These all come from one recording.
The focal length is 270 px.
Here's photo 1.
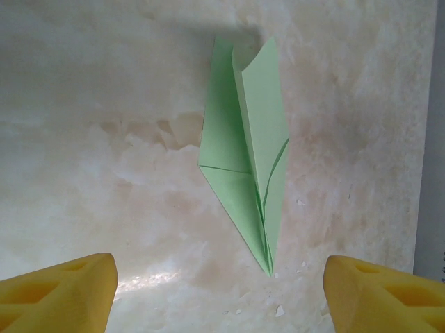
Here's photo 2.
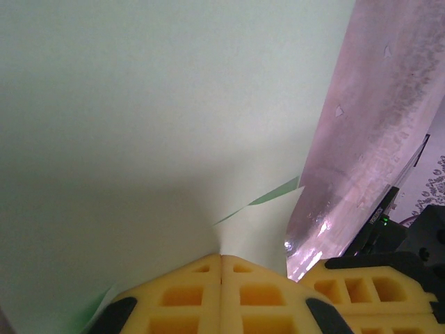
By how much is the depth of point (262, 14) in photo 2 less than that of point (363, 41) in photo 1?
0.30m
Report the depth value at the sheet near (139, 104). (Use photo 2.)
0.05m
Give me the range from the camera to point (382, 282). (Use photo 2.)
0.11m
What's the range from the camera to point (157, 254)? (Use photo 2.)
0.07m
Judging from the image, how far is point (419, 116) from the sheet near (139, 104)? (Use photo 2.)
0.40m
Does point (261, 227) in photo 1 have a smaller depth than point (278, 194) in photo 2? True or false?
False
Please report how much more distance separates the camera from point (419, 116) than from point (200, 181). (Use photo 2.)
0.27m
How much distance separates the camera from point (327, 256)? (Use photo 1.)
0.34m
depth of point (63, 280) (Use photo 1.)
0.07m
